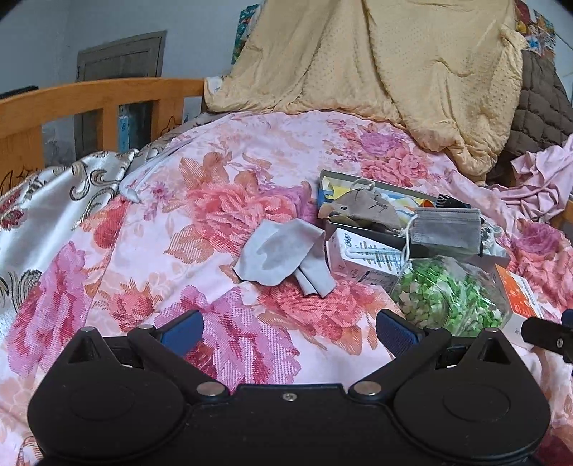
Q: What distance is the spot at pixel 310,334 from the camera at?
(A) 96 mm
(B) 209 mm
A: B
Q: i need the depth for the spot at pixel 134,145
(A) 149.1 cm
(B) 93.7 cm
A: A
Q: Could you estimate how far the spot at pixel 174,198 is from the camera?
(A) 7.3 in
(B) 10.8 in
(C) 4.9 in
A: B
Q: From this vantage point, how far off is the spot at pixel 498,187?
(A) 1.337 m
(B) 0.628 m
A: B
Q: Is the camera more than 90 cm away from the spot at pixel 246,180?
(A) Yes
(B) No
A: B
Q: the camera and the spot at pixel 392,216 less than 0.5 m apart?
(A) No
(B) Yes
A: B
